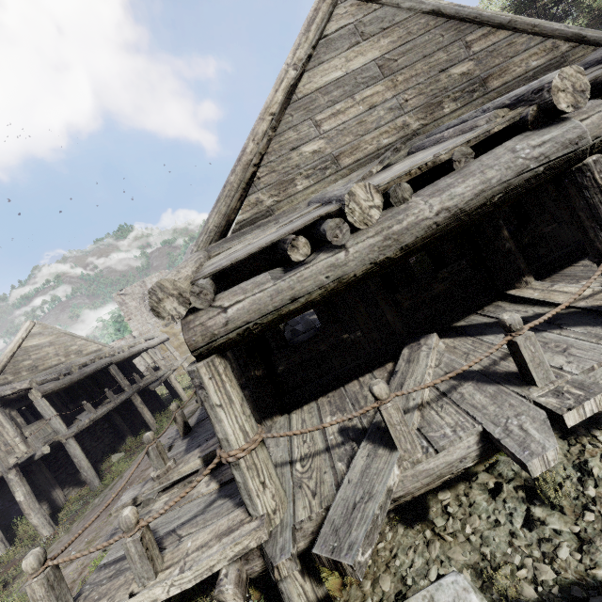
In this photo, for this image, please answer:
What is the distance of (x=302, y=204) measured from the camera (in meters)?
5.23

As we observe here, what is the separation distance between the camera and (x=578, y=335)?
3.44 meters

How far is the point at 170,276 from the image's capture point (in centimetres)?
312

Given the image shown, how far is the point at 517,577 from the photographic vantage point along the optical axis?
2.85 metres

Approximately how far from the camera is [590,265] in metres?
4.97

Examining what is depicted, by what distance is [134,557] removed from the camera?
297 cm

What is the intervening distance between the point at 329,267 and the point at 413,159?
204cm

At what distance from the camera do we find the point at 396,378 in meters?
4.22

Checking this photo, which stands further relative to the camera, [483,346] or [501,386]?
[483,346]

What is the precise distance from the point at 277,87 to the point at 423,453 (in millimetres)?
5878

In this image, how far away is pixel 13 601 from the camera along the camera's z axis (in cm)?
718

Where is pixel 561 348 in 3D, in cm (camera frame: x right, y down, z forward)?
(292, 53, 338)

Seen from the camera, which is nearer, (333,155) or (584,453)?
(584,453)

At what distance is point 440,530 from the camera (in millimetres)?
3703

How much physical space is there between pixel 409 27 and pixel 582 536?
747 centimetres

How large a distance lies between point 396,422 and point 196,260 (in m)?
3.27

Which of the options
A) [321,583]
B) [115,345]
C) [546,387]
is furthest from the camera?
[115,345]

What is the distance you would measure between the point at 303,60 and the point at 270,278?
4430 mm

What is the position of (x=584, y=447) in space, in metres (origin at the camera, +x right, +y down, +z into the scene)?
(3.26, 1.68, 3.46)

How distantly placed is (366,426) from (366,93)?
5.53 m

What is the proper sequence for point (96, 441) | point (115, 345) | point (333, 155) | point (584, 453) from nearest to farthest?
1. point (584, 453)
2. point (333, 155)
3. point (96, 441)
4. point (115, 345)

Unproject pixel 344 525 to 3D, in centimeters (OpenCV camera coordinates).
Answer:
(38, 194, 261)

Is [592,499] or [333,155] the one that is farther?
[333,155]
